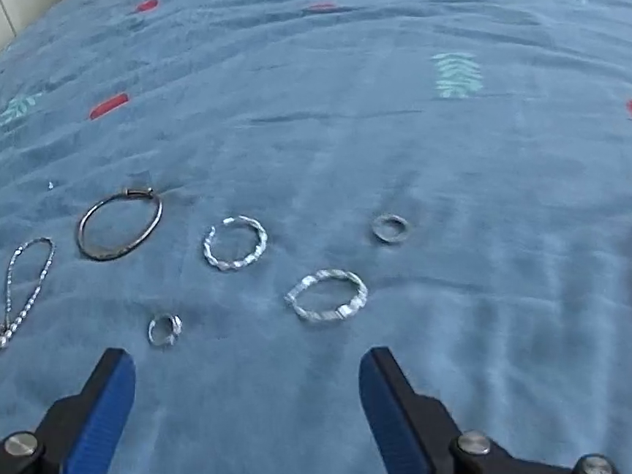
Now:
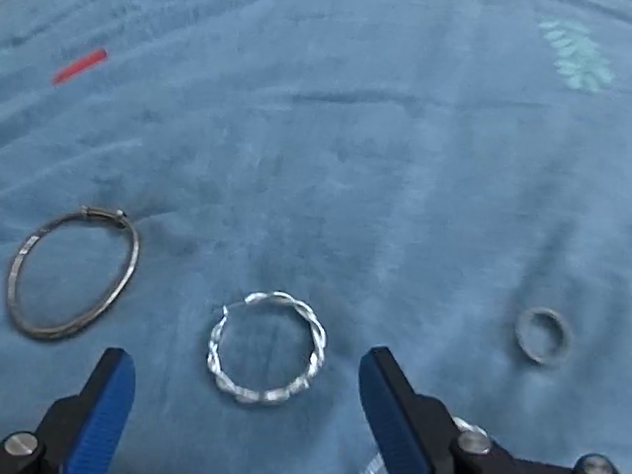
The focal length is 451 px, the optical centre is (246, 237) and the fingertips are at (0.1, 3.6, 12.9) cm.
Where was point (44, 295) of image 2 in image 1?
[102, 236]
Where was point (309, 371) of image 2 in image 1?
[257, 252]
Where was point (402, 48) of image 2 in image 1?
[326, 84]
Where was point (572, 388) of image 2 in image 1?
[407, 254]
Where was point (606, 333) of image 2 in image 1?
[434, 225]
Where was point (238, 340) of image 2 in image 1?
[220, 242]
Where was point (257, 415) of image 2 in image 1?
[231, 274]
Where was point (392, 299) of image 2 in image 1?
[301, 215]
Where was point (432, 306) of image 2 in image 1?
[324, 217]
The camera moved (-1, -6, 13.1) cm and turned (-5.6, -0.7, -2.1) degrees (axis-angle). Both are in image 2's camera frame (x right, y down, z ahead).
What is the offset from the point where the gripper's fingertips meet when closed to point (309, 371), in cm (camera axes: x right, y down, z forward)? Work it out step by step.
Same point in image 1: (257, 252)
Lens distortion: small
Without the rotation = (257, 252) rotated by (5.6, 0.7, 2.1) degrees = (263, 208)
Parallax in y = 208 - 371 = -163 px
Pixels from centre = 208 - 237 = -29 px
Depth = (focal length * move down - pixels from centre * move ahead) / parallax = (451 * (-6) - (-29) * 13.1) / (-163) = (-2706 - (-379.9)) / (-163) = -2326.1 / (-163) = 14.3 cm
Right of the camera: about 2.1 cm
Down from the camera: about 4.4 cm
From the fingertips = (right, down, depth) - fingertips = (2.1, 4.4, 14.3) - (0.1, 3.6, 12.9) = (2.0, 0.8, 1.4) cm
Between the fingers? maybe
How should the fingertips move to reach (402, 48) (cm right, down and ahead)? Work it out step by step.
Same point in image 1: (326, 84)
Lens distortion: too large to triangulate
Estimated depth: about 23.5 cm
Right of the camera: about 9.1 cm
Down from the camera: about -11.0 cm
From the fingertips = (right, down, depth) - fingertips = (9.1, -11.0, 23.5) - (0.1, 3.6, 12.9) = (9.0, -14.6, 10.6) cm
Between the fingers? no
